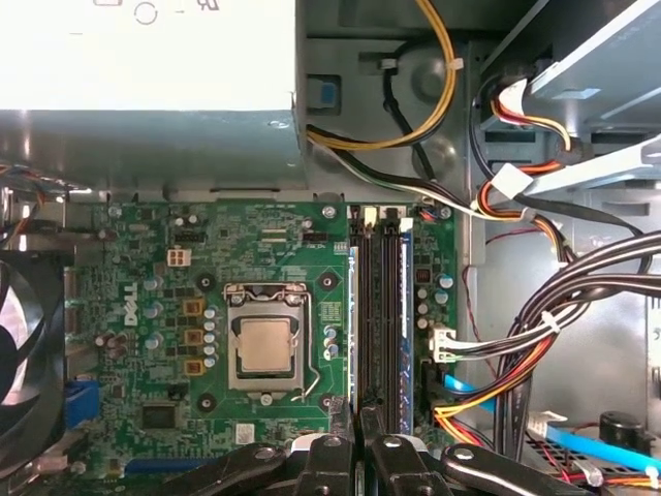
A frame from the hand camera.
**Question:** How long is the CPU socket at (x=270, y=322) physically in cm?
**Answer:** 6.7 cm

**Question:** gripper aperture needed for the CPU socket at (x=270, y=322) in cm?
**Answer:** 4.7 cm

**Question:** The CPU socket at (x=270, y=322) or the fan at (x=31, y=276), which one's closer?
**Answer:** the fan

